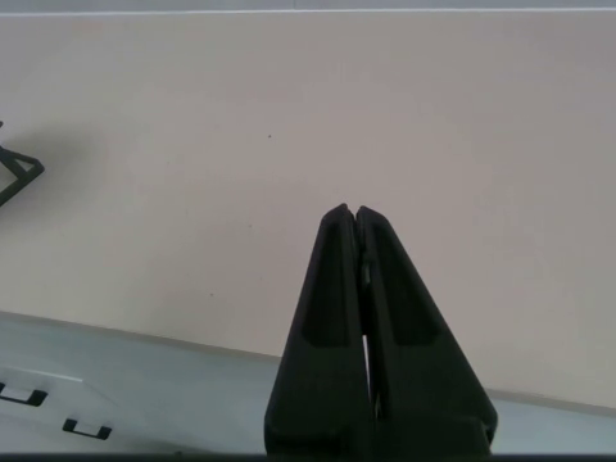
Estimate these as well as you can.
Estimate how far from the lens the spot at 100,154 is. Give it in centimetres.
approximately 48.7 cm
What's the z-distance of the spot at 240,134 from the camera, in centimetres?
approximately 47.9 cm
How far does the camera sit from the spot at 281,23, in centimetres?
approximately 61.2 cm
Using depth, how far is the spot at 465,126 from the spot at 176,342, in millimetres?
approximately 354 mm
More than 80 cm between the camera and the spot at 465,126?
nope
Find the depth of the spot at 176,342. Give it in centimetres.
approximately 33.9 cm
